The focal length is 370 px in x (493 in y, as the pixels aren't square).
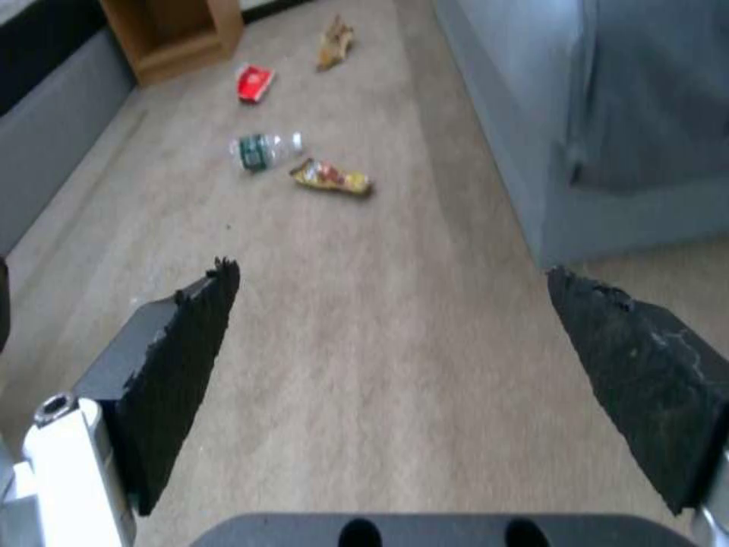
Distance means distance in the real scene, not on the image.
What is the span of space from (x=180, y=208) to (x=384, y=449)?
709mm

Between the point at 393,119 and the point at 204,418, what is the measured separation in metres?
0.647

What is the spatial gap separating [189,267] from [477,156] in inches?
23.92

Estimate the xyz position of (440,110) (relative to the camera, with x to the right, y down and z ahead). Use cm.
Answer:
(17.7, -29.2, 87.2)

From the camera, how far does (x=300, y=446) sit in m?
0.480

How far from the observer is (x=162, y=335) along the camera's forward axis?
79 millimetres

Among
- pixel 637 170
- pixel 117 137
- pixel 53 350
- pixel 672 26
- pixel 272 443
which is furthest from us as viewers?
pixel 117 137

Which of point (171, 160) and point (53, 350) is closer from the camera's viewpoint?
point (53, 350)

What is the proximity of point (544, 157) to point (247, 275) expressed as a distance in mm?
521

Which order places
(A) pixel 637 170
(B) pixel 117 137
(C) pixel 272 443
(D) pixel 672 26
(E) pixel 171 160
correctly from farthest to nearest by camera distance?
(B) pixel 117 137, (E) pixel 171 160, (C) pixel 272 443, (A) pixel 637 170, (D) pixel 672 26

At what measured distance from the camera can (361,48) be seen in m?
1.219

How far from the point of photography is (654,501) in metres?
0.365

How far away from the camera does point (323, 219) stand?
743 mm

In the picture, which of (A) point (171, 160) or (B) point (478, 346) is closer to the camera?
(B) point (478, 346)

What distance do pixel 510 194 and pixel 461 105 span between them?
309 millimetres

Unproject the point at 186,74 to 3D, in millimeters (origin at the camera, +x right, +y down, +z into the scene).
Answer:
(-728, -613, 1491)

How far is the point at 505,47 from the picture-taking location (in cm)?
45.8

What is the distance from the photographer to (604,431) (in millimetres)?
407

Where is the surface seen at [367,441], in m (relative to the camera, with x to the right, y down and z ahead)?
(0.003, 0.156, 0.463)

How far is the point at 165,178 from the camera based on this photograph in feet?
3.318

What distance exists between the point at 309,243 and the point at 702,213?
23.32 inches

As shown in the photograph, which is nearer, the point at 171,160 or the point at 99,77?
the point at 171,160

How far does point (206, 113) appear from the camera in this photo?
3.951 feet
